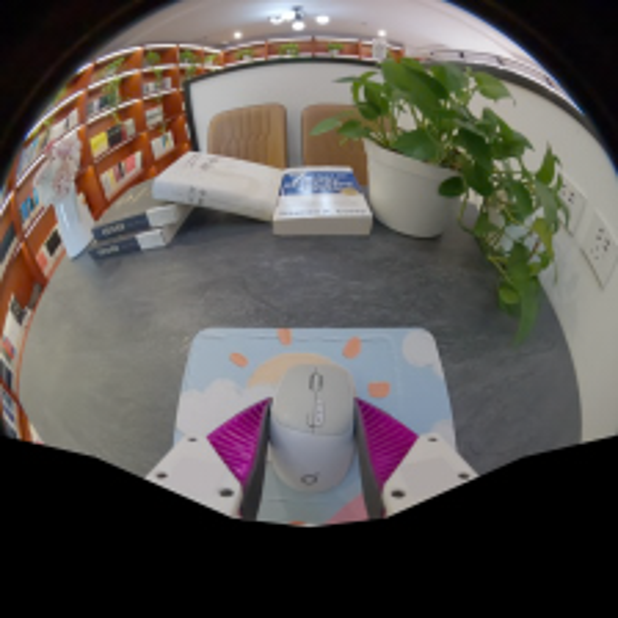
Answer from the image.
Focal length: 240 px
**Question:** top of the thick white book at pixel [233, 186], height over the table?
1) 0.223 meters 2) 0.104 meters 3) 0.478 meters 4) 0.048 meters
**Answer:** 2) 0.104 meters

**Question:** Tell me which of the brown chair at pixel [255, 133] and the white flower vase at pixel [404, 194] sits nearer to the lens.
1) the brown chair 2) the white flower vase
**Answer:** 2) the white flower vase

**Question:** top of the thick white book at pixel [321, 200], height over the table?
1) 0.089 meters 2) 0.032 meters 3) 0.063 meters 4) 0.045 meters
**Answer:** 2) 0.032 meters

